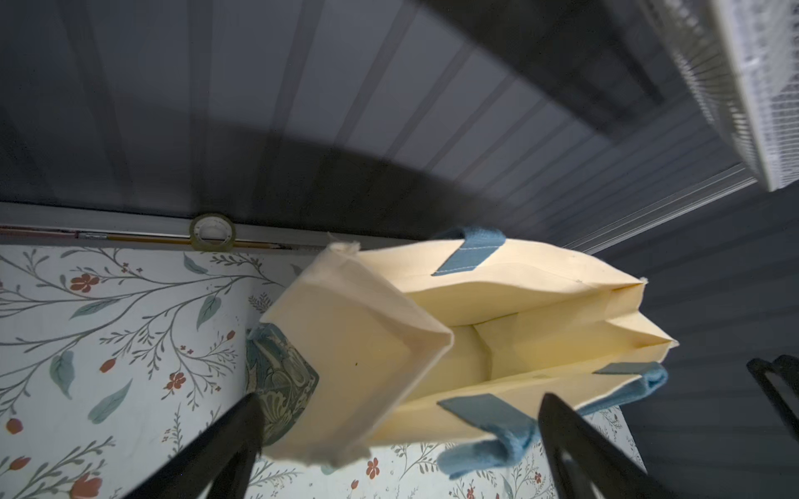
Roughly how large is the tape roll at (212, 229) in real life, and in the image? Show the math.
Actual size ≈ 4.2 cm
Edge pixels: (212, 213), (212, 251)
Size in the image = 251 − 213 = 38 px
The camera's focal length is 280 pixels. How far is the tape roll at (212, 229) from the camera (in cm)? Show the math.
Distance = focal length × actual size / size in the image = 280 × 4.2 / 38 = 30.9 cm
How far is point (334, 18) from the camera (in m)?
0.181
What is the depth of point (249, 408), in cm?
8.8
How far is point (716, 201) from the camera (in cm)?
55.6
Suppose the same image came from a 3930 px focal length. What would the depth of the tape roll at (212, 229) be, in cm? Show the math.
Distance = focal length × actual size / size in the image = 3930 × 4.2 / 38 = 434.4 cm
